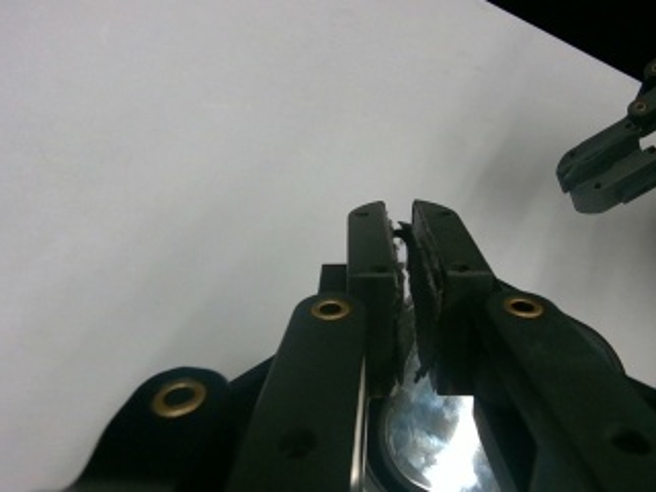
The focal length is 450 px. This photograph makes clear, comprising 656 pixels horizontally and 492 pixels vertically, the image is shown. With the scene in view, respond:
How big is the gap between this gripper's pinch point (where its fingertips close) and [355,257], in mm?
26

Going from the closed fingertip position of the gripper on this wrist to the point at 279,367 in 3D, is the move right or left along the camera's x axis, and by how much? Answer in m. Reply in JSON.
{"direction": "left", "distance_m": 0.026}

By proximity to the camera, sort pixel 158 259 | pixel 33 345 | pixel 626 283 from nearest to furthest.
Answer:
pixel 33 345, pixel 158 259, pixel 626 283

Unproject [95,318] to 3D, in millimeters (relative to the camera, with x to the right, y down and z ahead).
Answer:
(-100, 32, 201)

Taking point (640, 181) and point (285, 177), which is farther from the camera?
point (285, 177)

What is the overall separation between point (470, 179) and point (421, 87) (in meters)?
0.087

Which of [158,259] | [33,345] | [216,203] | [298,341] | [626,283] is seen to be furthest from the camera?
[626,283]

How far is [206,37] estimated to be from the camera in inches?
12.11

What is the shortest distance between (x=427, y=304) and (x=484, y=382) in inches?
0.79

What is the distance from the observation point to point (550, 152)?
313mm

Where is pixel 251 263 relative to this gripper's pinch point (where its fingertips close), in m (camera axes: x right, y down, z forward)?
(-0.058, 0.001, 0.115)

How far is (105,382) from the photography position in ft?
0.619

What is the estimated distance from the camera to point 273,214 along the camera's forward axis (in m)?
0.245

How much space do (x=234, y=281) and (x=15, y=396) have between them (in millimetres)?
94

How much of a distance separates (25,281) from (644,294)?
0.335 metres

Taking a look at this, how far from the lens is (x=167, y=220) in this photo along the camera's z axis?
231mm

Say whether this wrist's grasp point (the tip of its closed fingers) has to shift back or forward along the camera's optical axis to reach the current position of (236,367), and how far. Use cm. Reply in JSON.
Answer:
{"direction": "forward", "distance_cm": 8.7}

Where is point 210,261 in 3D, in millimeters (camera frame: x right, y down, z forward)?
(-57, 8, 224)

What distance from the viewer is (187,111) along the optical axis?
271 millimetres

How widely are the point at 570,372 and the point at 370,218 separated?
0.198ft

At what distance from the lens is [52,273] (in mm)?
208

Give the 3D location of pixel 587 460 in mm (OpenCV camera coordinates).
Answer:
(28, 23, 45)

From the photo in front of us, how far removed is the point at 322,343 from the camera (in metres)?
0.069

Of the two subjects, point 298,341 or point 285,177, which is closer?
point 298,341

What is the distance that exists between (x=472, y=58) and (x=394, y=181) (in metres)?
0.163

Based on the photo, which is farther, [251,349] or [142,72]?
[142,72]

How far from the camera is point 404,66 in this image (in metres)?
0.333
